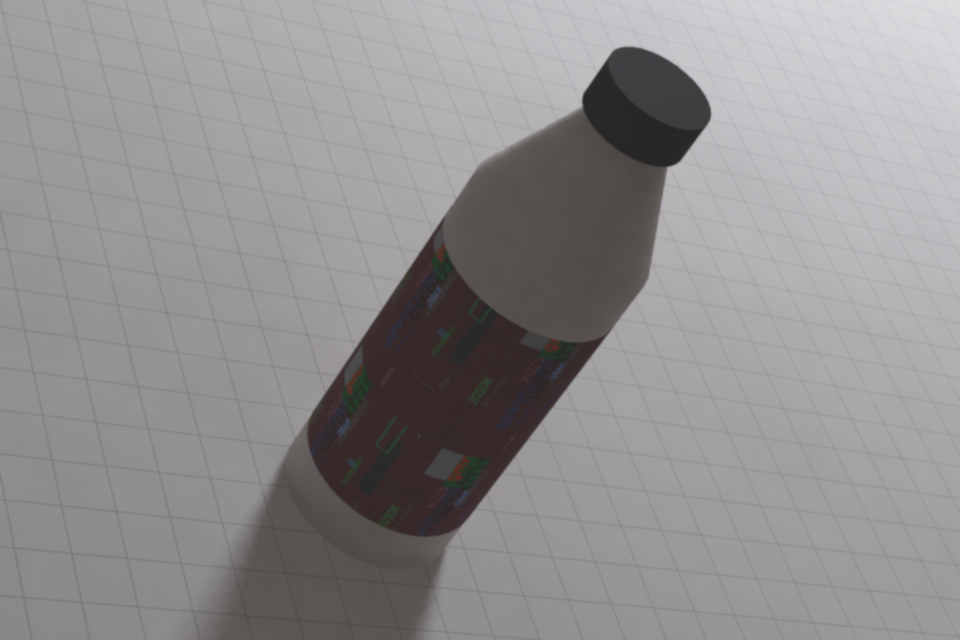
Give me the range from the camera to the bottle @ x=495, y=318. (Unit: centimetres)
60.6 centimetres
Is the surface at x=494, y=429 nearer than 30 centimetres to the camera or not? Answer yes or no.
no
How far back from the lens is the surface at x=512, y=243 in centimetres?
59.6 centimetres
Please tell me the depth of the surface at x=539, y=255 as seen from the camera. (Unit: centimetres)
59.5 centimetres
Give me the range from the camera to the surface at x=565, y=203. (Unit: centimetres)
59.2 centimetres
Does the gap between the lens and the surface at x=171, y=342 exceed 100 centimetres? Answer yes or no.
no
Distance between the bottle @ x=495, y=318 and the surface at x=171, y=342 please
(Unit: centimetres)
12.3 centimetres
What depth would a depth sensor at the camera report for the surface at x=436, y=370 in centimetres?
62.1 centimetres
